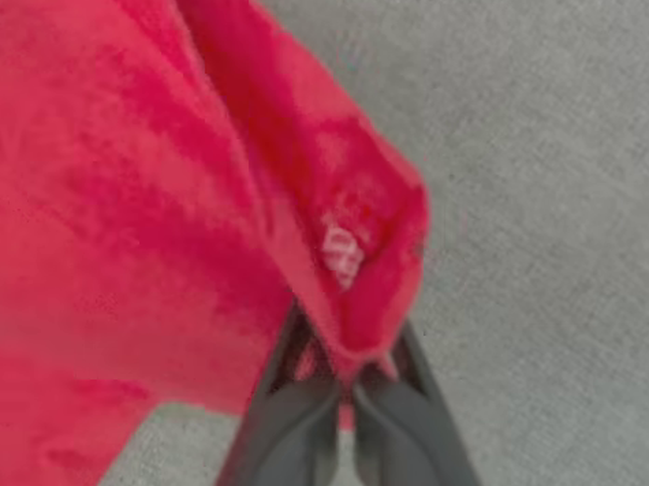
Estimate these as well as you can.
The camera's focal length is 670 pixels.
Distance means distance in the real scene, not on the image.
line length the spot at pixel x=25, y=277 to the spot at pixel x=53, y=363 ... 0.027 m
deeper object, the spot at pixel x=646, y=33 vs the spot at pixel x=191, y=4 ... the spot at pixel x=646, y=33
3D dist the spot at pixel x=191, y=4 to the spot at pixel x=646, y=33 ... 0.147 m
